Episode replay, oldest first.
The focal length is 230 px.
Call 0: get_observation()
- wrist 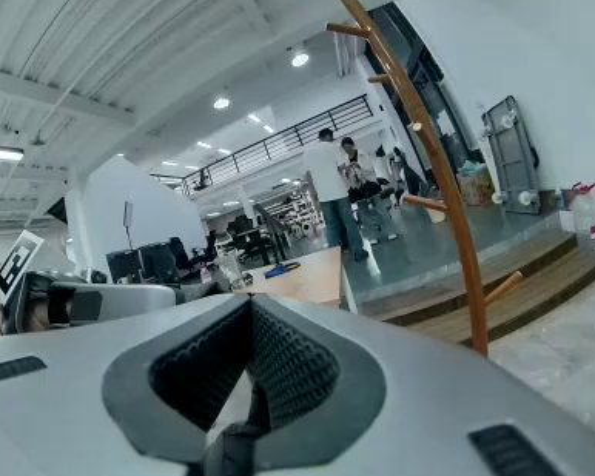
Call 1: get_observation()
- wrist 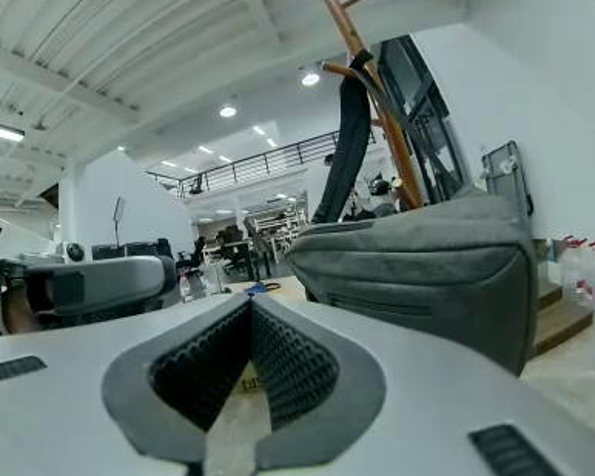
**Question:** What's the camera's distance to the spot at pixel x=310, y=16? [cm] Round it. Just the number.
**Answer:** 148

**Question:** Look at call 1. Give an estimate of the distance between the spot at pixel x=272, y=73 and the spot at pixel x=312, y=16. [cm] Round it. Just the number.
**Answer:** 66

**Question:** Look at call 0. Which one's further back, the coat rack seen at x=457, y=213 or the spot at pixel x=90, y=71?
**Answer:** spot at pixel x=90, y=71

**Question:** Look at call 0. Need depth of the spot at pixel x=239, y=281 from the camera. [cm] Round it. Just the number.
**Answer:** 163

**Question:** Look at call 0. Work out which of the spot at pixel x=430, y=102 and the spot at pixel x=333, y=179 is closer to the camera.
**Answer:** spot at pixel x=333, y=179

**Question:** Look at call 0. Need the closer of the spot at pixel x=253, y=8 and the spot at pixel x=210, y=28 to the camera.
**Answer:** spot at pixel x=253, y=8

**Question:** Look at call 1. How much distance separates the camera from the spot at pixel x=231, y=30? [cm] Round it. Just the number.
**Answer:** 146

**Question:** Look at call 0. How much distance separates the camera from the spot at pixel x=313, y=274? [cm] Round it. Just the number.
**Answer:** 142

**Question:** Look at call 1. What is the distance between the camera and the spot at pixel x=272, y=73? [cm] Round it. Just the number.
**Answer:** 188

